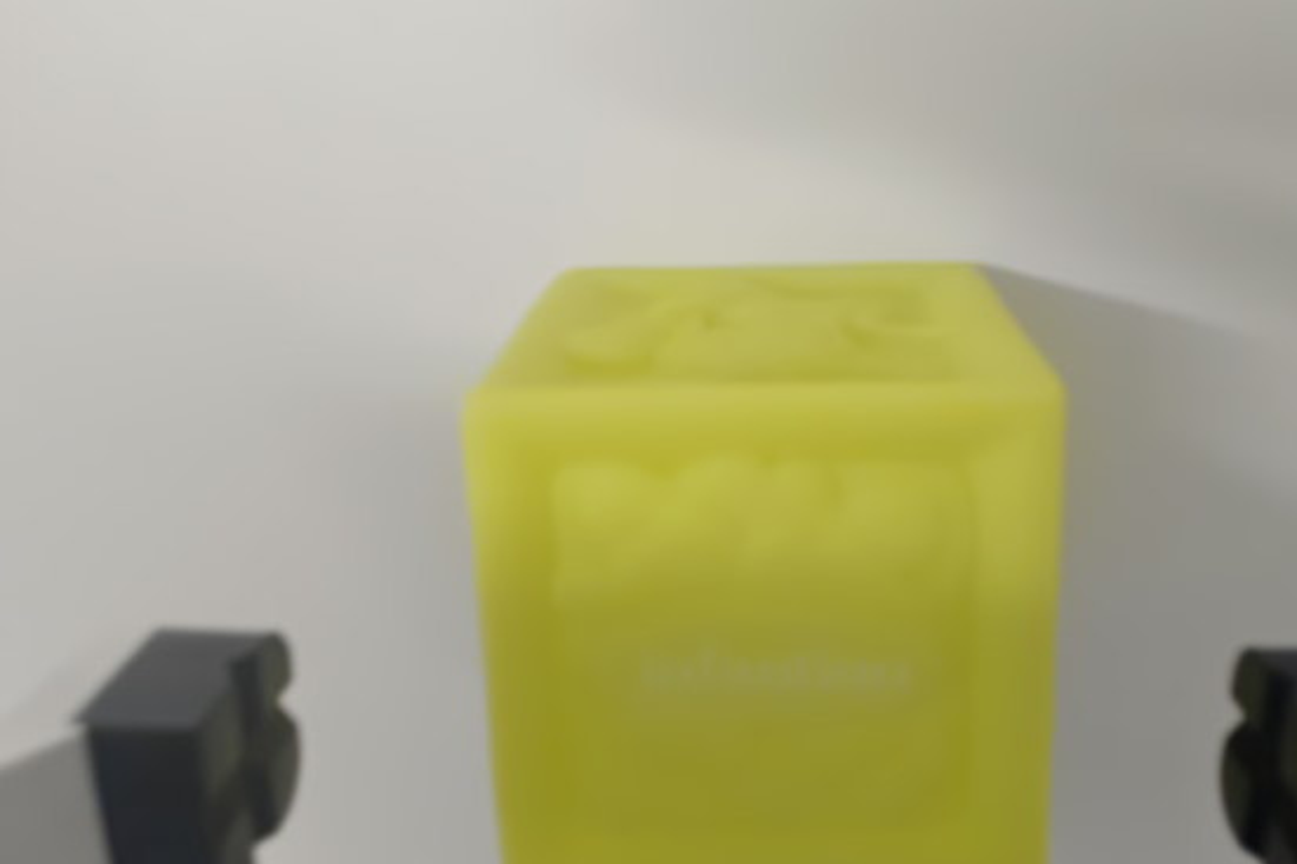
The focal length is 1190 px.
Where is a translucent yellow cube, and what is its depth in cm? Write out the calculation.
Location: (766, 490)
Edge pixels: (480, 595), (1054, 581)
Apparent size = sqrt((1054 - 480)^2 + (595 - 581)^2) = 574 px
True size: about 5.3 cm
Distance from the camera = focal length * true size / apparent size = 1190 * 5.3 / 574 = 11.0 cm
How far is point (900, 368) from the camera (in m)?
0.113
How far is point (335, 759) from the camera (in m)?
0.173
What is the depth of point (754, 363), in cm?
11.5
